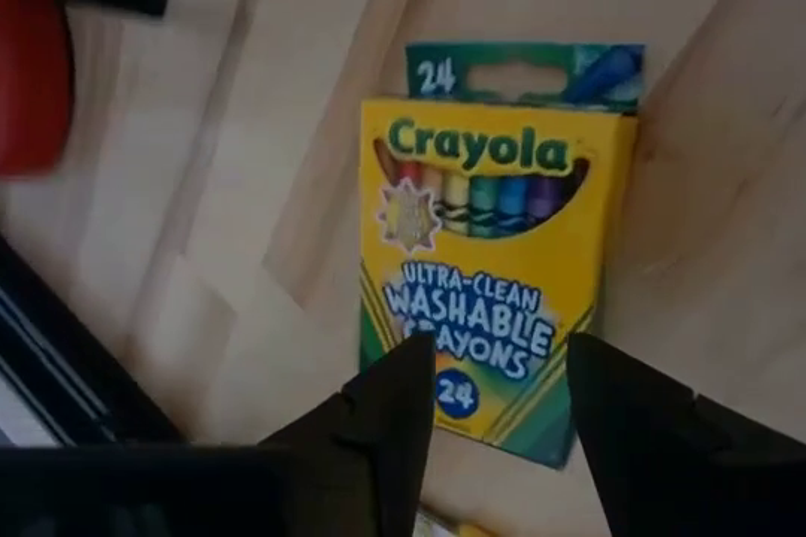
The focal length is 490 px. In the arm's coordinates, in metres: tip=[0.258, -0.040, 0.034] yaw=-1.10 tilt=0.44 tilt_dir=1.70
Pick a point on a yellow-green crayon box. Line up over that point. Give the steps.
Yellow-green crayon box: at (488, 252)
Spot straight below the gripper: (534, 329)
Error right in the picture: about -0.012 m
Error up in the picture: about 0.020 m
Picture right, in the arm's axes = (cos(yaw), sin(yaw)) = (cos(-1.10), sin(-1.10)) = (0.454, -0.891)
Picture up, in the arm's axes = (-sin(yaw), cos(yaw)) = (0.891, 0.454)
Move = error right * picture right + error up * picture up = -0.012 * (0.454, -0.891) + 0.020 * (0.891, 0.454) = (0.012, 0.020) m
Target = tip + move = (0.258, -0.040) + (0.012, 0.020) = (0.270, -0.020) m
Length of the move = sqrt(0.012^2 + 0.020^2) = 0.023 m
Lined up to begin with (within 0.02 m)? 0.023 >= 0.02, so no
